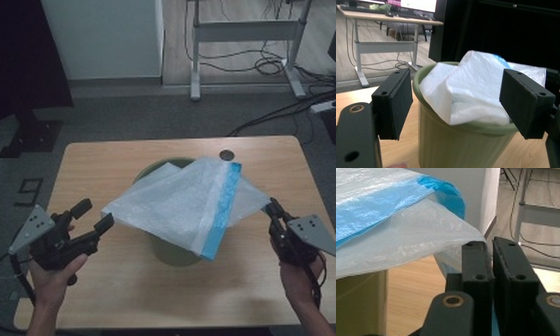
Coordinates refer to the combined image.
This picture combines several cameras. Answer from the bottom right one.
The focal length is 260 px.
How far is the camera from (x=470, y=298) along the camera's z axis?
7.0 cm

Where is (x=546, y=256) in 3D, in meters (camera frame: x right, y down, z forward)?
(0.766, 0.033, 1.976)

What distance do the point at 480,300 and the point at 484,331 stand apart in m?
0.010

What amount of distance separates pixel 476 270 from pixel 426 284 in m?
0.402

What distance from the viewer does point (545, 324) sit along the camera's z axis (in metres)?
0.062

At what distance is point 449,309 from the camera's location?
66 millimetres

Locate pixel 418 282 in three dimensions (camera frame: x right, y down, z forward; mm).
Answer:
(-54, 56, 485)

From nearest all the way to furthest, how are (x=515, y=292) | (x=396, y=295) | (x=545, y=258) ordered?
(x=515, y=292) → (x=396, y=295) → (x=545, y=258)

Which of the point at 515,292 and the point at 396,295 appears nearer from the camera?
the point at 515,292

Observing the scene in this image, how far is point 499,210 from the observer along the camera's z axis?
9.706 ft

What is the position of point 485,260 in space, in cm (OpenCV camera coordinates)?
(1.3, 0.3, 9.0)

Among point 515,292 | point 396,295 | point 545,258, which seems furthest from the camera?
point 545,258

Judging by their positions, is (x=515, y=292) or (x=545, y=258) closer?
(x=515, y=292)

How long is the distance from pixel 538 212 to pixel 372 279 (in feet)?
5.902

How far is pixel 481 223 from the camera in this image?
1.954m

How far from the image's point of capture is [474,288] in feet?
0.253

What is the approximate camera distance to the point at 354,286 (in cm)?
17.2

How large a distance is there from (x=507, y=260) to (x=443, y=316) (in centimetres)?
3.4

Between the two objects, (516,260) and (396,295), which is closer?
(516,260)

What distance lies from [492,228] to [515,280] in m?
2.431

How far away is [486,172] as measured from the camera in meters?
1.770

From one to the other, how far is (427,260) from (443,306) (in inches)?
19.48

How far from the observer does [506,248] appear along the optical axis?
96mm
